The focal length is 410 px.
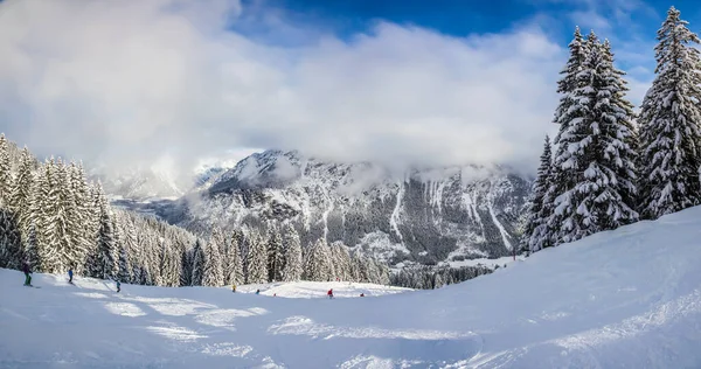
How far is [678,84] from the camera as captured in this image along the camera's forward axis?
26156 millimetres

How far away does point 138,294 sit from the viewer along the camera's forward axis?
31094 mm

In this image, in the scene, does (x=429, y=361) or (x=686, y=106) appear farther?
(x=686, y=106)

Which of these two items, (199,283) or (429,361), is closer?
(429,361)

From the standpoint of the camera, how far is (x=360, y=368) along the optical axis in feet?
41.2

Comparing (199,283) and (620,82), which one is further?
(199,283)

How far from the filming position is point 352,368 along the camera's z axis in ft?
41.4

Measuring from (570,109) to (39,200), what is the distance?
5267 cm

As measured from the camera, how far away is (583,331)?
12516 mm

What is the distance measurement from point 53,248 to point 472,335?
46.8 metres

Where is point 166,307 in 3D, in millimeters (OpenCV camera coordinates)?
(-11385, 7626, 25188)

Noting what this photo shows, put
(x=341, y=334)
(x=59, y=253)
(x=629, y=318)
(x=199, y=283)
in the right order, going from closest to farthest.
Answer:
(x=629, y=318), (x=341, y=334), (x=59, y=253), (x=199, y=283)

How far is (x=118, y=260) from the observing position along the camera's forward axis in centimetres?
5678

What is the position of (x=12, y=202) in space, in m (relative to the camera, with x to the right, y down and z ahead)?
(-39.54, 2.12, 47.59)

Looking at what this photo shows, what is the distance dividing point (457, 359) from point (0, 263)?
58011 mm

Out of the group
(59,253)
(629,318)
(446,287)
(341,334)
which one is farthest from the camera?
(59,253)

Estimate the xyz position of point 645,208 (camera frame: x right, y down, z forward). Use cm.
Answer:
(1994, 162, 2752)

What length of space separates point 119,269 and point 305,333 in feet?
168

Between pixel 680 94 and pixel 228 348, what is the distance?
3035 cm

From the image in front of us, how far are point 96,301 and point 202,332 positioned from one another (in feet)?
35.0

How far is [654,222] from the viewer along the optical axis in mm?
21984

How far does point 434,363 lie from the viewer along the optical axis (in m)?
12.3

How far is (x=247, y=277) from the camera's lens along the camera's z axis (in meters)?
78.1
